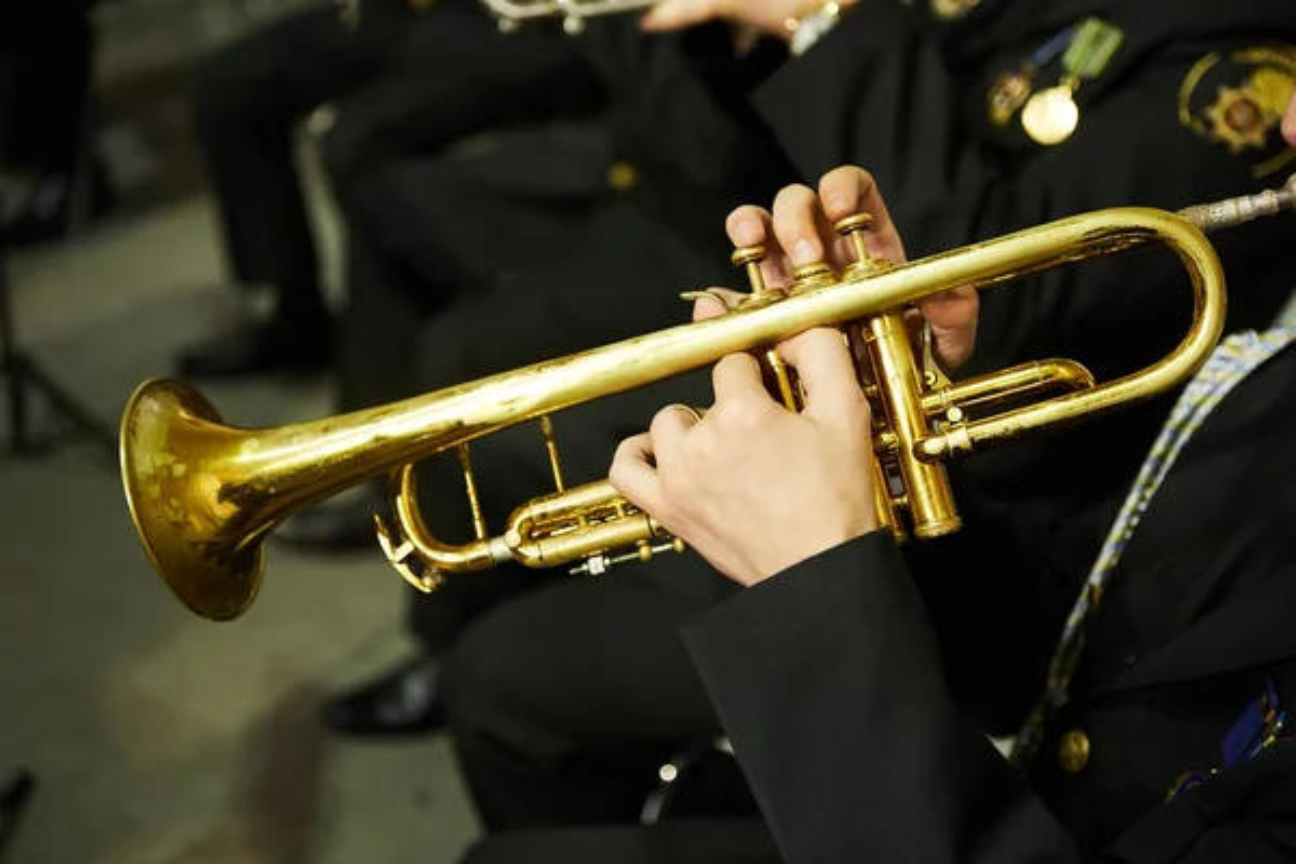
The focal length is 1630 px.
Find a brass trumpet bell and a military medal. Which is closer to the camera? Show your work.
Brass trumpet bell: at (189, 500), depth ~ 84.3 cm
Military medal: at (1076, 70), depth ~ 98.3 cm
Comparison: 84.3 < 98.3
Closer: brass trumpet bell
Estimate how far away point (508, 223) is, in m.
1.347
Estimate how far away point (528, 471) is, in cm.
108.6
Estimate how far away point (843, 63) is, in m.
0.991
